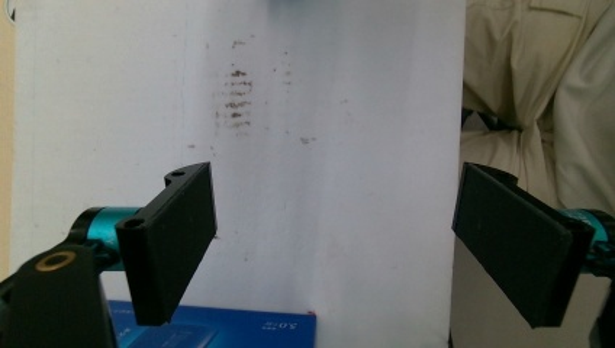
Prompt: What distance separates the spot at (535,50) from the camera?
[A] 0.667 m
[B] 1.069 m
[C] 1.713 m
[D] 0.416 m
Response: D

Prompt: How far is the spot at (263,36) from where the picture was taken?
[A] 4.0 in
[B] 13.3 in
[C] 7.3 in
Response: B

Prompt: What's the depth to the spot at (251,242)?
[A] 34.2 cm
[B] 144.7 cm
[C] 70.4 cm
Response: A

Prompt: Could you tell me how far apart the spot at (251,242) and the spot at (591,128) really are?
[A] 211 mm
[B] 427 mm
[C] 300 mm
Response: B

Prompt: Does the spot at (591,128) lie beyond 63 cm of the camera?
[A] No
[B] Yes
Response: A

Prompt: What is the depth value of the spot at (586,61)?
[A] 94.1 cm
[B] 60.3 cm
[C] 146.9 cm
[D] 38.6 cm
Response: D

